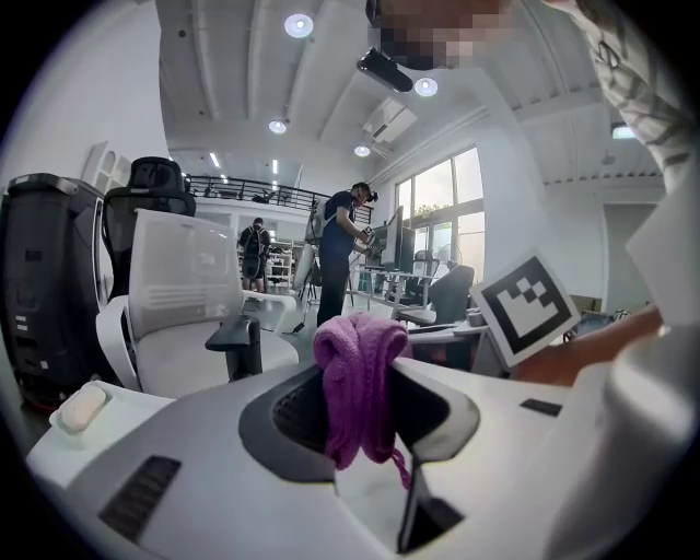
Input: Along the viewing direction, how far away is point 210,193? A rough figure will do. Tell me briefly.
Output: 3.9 m, roughly.
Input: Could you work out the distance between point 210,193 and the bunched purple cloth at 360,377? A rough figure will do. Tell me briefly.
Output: About 6.5 m, straight-line.
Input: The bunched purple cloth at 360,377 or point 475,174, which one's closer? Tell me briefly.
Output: the bunched purple cloth at 360,377
